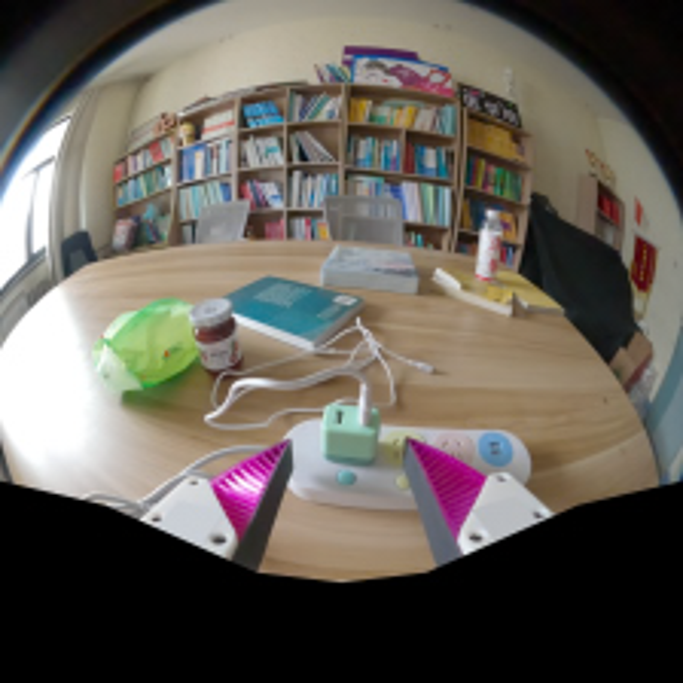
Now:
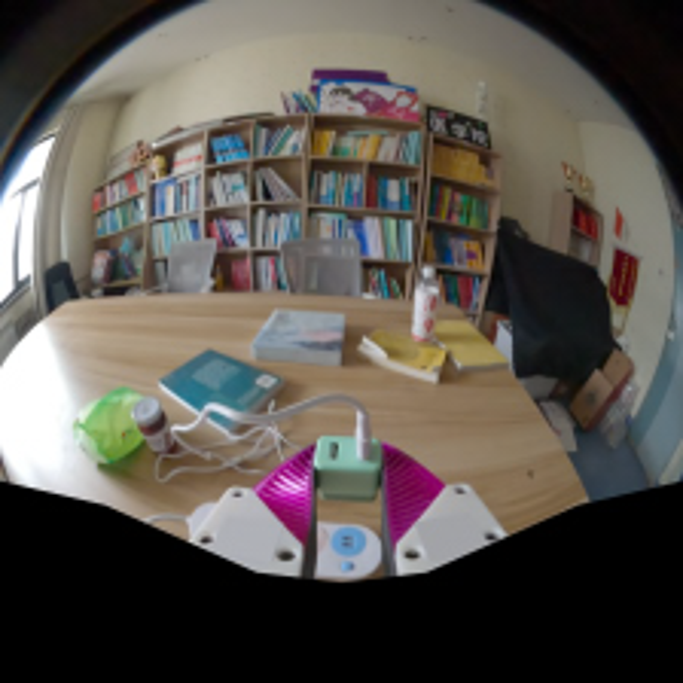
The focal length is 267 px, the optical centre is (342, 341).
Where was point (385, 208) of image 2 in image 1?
[423, 174]
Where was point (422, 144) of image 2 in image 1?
[457, 117]
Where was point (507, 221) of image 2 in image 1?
[538, 196]
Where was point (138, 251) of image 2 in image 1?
[163, 217]
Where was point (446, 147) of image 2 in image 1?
[480, 123]
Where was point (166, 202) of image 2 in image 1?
[194, 167]
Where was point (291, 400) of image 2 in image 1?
[376, 319]
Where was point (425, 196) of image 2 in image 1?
[461, 165]
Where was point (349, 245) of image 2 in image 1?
[389, 204]
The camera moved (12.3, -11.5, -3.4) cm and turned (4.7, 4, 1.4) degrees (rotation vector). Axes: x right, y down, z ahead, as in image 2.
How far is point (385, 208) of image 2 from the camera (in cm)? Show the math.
Same point in image 1: (423, 174)
Lens distortion: too large to triangulate
Estimated depth ≈ 170.5 cm
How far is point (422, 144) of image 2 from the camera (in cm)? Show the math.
Same point in image 1: (457, 117)
Lens distortion: too large to triangulate
Estimated depth ≈ 142.6 cm
